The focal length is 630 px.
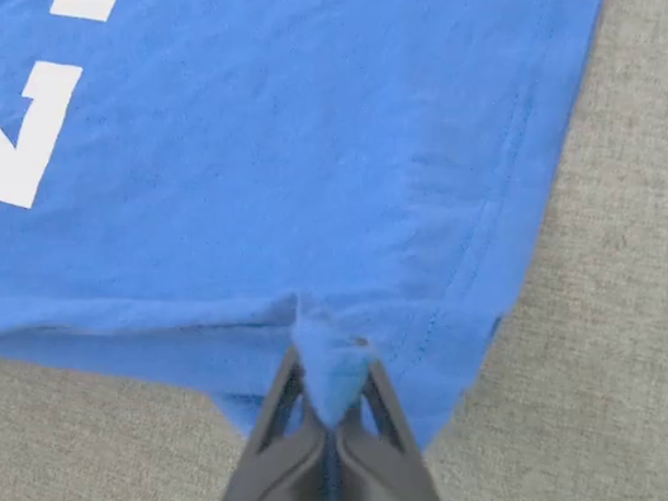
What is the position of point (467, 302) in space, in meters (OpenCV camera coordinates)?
(0.039, 0.016, 0.186)

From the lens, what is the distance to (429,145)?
20.6 cm

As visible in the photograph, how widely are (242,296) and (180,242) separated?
0.033 meters

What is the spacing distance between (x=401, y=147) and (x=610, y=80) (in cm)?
7.0

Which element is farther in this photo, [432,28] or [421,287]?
[432,28]

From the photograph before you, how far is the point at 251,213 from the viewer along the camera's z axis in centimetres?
21.2

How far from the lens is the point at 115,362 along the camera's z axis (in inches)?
8.12

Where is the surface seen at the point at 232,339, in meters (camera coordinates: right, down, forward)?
(-0.032, 0.028, 0.194)

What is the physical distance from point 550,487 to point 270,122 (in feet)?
0.484

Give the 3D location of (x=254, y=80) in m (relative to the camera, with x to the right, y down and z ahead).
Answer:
(-0.029, -0.061, 0.228)

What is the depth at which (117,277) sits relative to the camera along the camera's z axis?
0.215m

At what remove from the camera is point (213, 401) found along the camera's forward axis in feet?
0.652

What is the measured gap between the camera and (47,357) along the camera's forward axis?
0.703ft

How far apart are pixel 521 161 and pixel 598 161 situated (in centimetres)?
2.3

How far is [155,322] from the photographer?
0.647 ft

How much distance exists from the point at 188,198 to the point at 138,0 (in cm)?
9.2

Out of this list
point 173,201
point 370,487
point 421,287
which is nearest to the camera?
point 370,487

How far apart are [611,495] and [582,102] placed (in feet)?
0.391

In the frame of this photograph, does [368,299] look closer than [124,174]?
Yes

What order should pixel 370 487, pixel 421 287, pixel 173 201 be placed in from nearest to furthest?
pixel 370 487 < pixel 421 287 < pixel 173 201

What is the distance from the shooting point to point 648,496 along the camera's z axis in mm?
167

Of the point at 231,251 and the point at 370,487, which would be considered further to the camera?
the point at 231,251

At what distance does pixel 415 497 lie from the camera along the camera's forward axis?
72 millimetres
